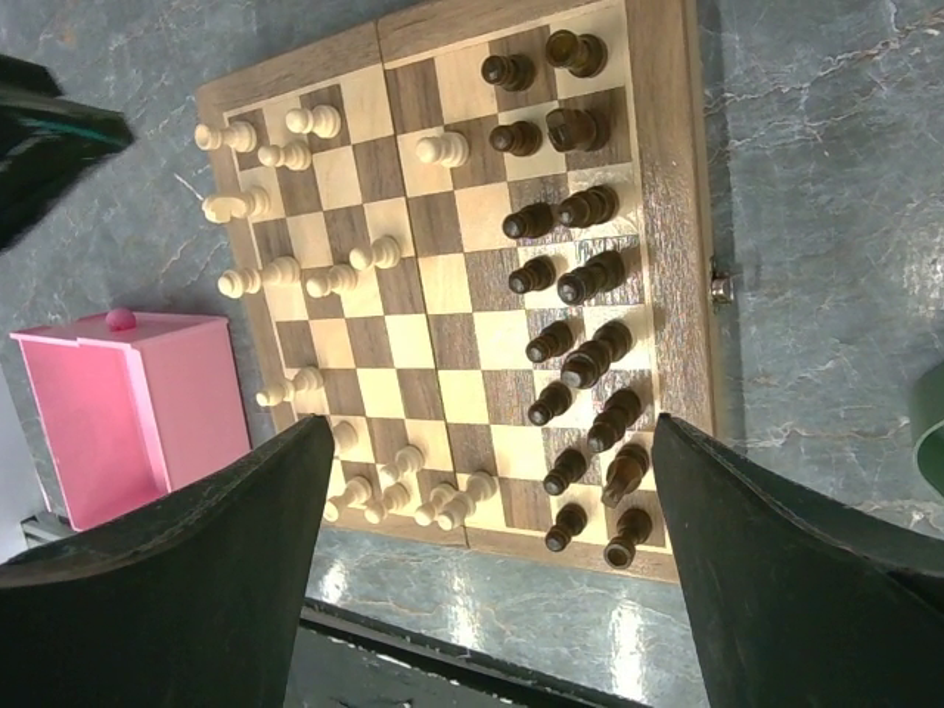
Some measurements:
### How far in the gripper's pointing direction does the board located at (x=412, y=342) lie beyond the fingertips? (in inches) Digits only.
5.8

### Lateral shift needed to align the end effector with the board located at (x=412, y=342)? (in inches) Digits only. Use signs: + is right.
-1.7

### Compute the distance along the gripper's forward axis from the finger tips to the pink tray located at (x=168, y=428). (in inches) Digits only.
5.9

### Find the depth of the dark pawn located at (x=573, y=519). (in inches) Digits only.
12.8

### How far apart sideways are the gripper tips and the dark pawn located at (x=573, y=519), and in what direction? (in inches) Digits only. Use signs: + is right.
1.6

### How much left-right adjustment before the fingers are lined up with the pink tray located at (x=168, y=428)? (in inches) Digits only. Count right as positive.
-8.5

